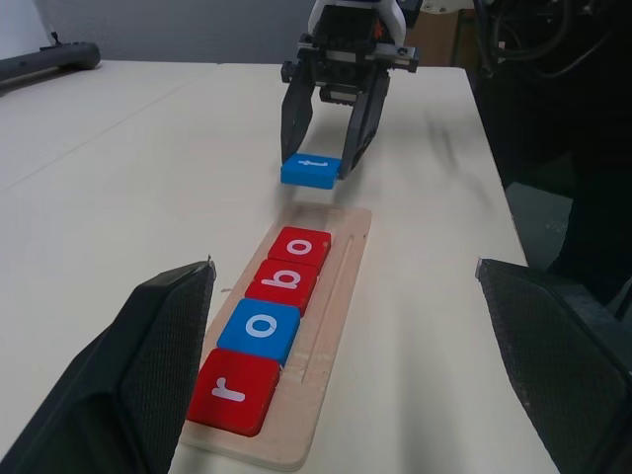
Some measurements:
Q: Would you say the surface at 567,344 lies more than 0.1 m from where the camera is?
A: No
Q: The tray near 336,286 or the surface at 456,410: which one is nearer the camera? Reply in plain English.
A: Closer: the surface at 456,410
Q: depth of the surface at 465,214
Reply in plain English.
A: Estimated at 0.30 m.
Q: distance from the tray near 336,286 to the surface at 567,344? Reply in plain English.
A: Just about 0.17 m.
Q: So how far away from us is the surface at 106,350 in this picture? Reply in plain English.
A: Maybe 0.06 m.
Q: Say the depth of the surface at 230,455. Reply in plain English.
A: The camera is 0.15 m from the surface at 230,455.
